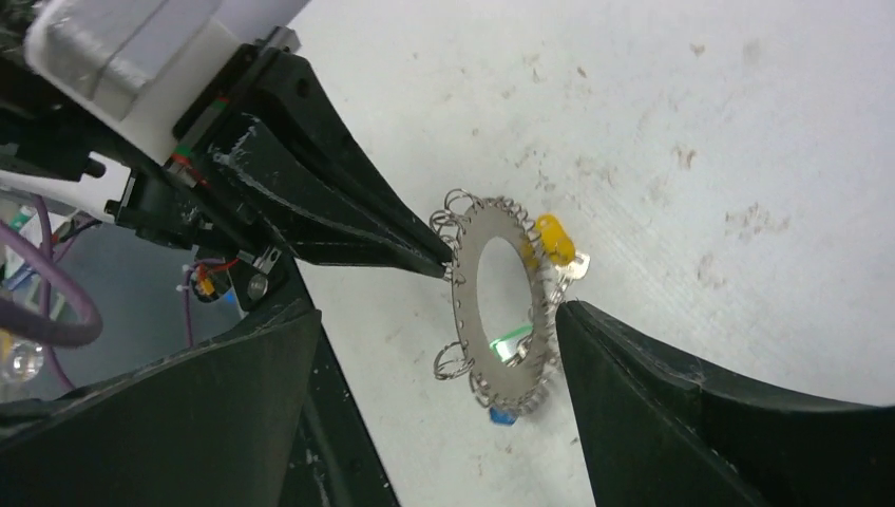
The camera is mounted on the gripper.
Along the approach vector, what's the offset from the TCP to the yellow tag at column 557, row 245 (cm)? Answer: 16.0 cm.
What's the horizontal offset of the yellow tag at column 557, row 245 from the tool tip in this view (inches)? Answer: Right 3.7 in.
